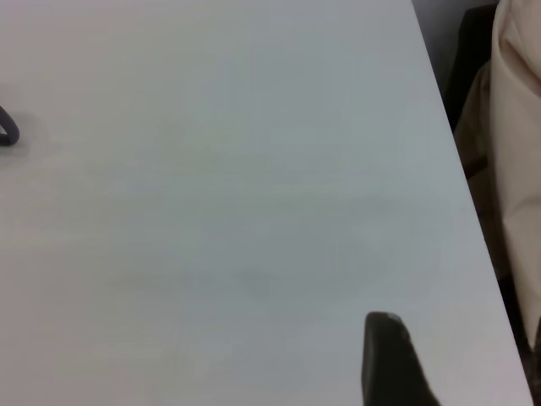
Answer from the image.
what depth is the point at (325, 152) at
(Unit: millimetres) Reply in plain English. From the lens, the point at (325, 152) is about 586 mm away.
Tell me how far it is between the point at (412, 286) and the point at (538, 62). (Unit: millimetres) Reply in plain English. The Euclidean distance from the point at (412, 286) to the point at (538, 62) measures 316 mm.
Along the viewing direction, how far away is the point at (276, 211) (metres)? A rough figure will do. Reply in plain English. Measured from the camera, the point at (276, 211) is 0.54 m away.
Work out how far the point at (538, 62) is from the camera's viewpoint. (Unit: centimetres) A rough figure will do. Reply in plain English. The distance from the camera to the point at (538, 62) is 60 cm.
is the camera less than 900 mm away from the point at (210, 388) Yes.
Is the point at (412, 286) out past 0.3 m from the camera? Yes.
